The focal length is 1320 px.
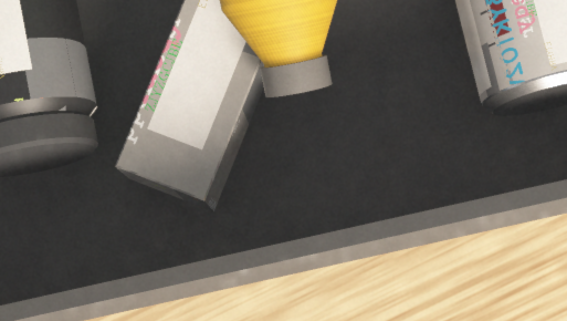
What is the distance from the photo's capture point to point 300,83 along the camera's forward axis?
570 mm

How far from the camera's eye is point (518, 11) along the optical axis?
0.575 meters

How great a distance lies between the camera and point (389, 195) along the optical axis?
0.629m

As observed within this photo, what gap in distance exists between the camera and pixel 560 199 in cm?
55.5

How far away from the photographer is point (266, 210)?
0.631 m

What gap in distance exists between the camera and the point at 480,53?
1.937 ft

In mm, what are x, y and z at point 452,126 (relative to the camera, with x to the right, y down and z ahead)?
(81, -16, 633)

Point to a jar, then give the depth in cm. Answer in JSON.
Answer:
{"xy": [8, 41], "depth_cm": 58.2}

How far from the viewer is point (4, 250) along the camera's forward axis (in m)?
0.635

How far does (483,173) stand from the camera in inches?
24.74
